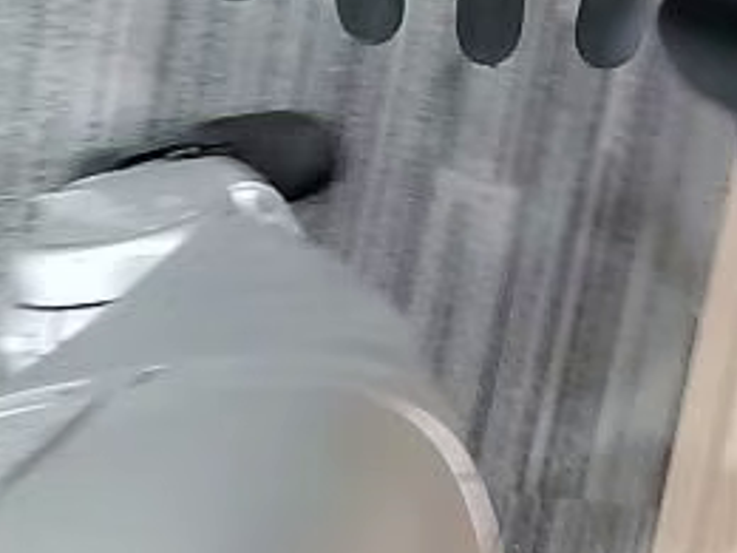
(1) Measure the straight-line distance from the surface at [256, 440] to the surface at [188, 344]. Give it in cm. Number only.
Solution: 6.4
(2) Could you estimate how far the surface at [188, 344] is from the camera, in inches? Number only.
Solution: 7.9
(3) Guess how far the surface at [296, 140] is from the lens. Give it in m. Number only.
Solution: 0.576
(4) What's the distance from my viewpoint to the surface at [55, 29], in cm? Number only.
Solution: 55.4
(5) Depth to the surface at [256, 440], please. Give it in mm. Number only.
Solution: 143
